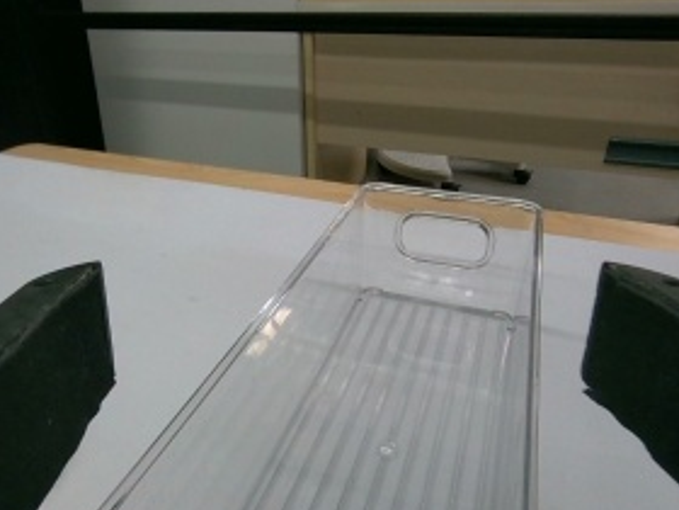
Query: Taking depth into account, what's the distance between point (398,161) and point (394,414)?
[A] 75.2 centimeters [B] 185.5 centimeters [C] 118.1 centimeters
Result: [B]
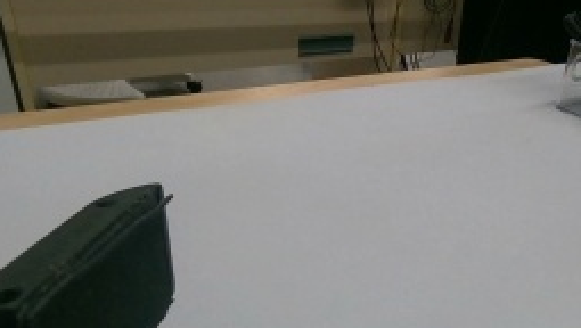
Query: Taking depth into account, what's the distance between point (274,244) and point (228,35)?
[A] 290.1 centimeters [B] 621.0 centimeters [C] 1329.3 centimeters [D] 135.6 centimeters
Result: [D]
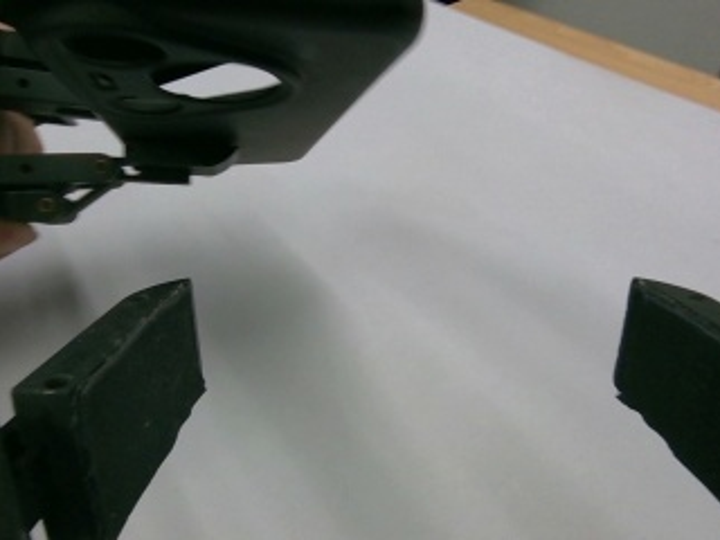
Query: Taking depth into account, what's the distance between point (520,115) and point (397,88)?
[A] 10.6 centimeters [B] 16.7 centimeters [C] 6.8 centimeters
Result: [A]
